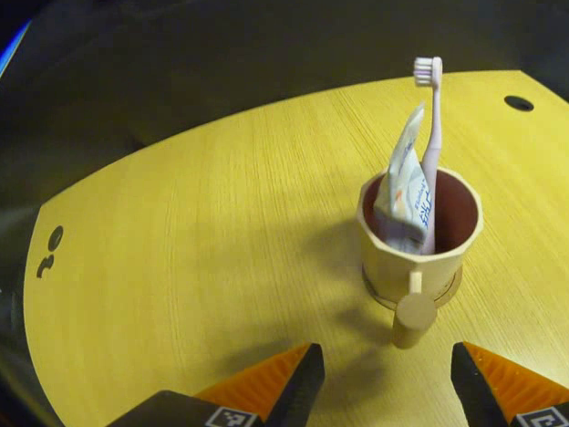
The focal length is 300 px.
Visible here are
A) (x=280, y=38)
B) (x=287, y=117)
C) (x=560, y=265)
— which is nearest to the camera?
(x=560, y=265)

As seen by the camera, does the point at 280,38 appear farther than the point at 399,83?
No

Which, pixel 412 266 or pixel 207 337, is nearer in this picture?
pixel 412 266

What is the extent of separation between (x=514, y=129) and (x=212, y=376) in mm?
516

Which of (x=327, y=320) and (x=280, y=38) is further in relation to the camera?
(x=280, y=38)

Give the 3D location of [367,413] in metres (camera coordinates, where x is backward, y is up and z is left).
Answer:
(-0.179, -0.184, -0.049)

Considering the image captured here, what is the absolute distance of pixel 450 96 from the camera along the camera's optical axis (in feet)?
1.234

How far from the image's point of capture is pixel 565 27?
0.234m

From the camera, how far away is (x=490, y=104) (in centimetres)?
34.9

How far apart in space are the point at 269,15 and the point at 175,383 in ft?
1.511

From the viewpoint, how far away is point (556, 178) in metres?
0.243

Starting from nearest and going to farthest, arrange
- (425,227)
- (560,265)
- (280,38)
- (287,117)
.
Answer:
(425,227), (560,265), (280,38), (287,117)

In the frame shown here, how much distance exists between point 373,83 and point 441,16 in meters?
0.173

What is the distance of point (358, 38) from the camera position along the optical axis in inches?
12.91

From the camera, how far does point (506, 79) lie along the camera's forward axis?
0.384m

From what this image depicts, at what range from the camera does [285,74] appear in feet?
1.239

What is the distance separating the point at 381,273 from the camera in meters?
0.180

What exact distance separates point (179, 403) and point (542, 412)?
12.3 cm

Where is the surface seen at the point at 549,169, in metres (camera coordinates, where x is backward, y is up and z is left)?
(-0.254, 0.072, -0.328)

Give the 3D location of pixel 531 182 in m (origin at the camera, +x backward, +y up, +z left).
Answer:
(-0.253, 0.046, -0.286)

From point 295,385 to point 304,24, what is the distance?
0.401 m

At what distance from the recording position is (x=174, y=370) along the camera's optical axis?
0.794ft

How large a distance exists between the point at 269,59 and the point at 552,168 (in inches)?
16.38
